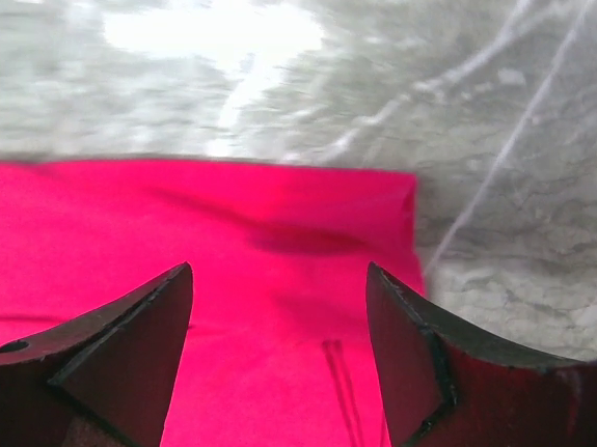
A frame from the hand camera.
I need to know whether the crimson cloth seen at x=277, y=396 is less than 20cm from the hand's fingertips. Yes
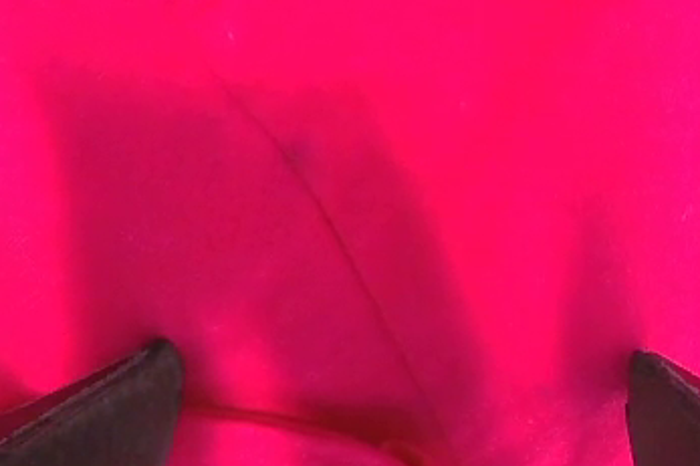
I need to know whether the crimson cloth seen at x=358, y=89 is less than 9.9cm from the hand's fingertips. Yes
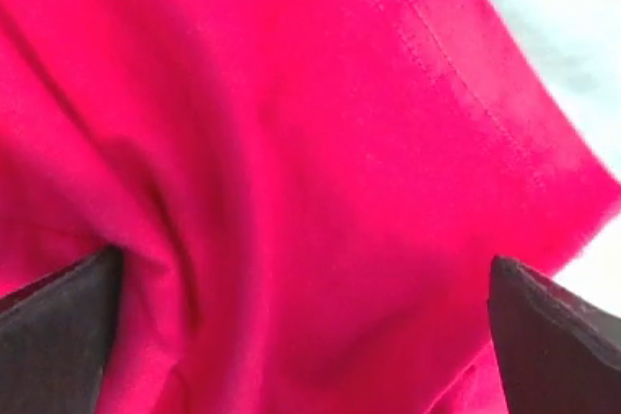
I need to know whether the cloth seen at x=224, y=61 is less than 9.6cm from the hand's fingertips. Yes
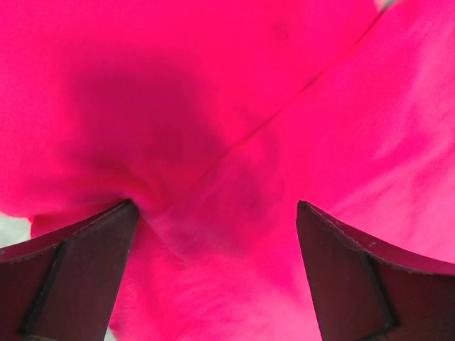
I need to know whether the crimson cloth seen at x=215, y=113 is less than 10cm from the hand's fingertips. Yes
